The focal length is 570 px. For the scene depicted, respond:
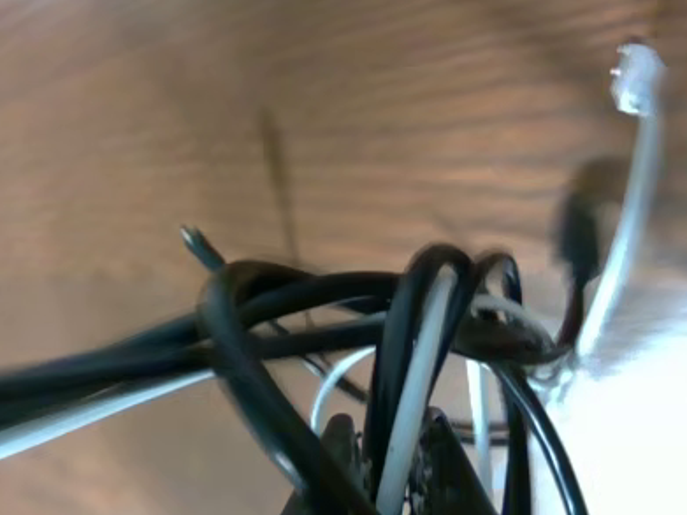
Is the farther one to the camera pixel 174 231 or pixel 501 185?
pixel 174 231

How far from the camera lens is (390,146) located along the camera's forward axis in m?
0.242

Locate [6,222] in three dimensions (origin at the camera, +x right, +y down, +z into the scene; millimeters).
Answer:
(-305, -32, 530)

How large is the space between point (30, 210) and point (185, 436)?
9.49 inches

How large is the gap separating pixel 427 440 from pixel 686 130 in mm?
143

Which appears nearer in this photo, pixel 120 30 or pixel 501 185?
pixel 501 185

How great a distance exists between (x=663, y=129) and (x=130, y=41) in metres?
0.302

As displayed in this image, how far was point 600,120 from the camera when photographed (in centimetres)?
18.6

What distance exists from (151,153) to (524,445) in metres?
0.272

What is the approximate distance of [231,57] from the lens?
29.6cm

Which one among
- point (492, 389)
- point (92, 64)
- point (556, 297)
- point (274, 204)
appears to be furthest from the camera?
point (92, 64)

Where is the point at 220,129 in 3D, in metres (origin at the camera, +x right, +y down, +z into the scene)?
(-0.066, -0.069, 0.311)

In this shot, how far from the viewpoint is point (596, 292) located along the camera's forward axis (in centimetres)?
19.7

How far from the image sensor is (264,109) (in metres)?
0.288

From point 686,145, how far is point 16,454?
70.9 centimetres

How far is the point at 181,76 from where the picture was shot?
0.324 metres

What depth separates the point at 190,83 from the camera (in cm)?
32.1

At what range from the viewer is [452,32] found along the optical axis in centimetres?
21.4

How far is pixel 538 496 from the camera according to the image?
0.747ft

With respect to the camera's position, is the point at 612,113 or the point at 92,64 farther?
the point at 92,64

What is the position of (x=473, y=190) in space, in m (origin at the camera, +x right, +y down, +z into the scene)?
(0.051, -0.026, 0.221)

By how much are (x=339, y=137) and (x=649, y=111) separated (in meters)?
0.129

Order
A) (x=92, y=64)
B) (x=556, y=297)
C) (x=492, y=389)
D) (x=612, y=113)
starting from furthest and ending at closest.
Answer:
(x=92, y=64) > (x=492, y=389) > (x=556, y=297) > (x=612, y=113)
